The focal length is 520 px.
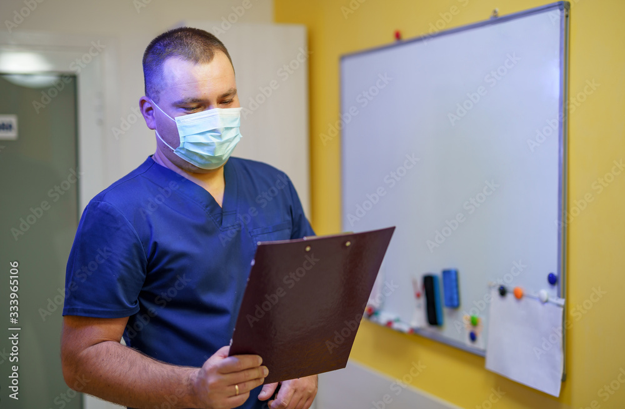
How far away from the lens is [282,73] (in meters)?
2.31

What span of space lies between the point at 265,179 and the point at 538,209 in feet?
2.65

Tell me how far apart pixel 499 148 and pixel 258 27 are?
1.21 metres

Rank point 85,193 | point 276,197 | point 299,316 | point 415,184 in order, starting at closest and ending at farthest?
point 299,316 → point 276,197 → point 415,184 → point 85,193

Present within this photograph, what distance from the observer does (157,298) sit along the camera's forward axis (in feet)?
3.41

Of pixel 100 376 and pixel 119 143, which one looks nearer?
pixel 100 376

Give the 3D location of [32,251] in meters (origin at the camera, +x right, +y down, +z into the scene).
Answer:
(-1.16, 0.19, 2.15)

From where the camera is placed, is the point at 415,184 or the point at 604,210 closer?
the point at 604,210

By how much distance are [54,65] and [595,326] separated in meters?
2.23

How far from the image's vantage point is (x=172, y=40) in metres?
1.11

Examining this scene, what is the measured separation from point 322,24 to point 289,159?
0.64 metres

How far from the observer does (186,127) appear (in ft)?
3.63

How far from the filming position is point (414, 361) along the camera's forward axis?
1.98 m

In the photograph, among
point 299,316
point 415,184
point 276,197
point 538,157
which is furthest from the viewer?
point 415,184

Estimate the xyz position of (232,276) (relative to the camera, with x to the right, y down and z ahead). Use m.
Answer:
(-0.17, 0.15, 1.10)

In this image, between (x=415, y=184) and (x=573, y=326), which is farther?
(x=415, y=184)

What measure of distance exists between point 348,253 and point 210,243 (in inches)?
13.5

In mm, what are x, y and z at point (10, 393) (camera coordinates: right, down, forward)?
(-1084, 679, 1860)

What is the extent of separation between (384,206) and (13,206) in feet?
4.97

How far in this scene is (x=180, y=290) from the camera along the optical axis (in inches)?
40.8

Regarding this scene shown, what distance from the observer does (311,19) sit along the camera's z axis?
243cm

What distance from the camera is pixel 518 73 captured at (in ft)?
5.07

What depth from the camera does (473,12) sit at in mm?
1677
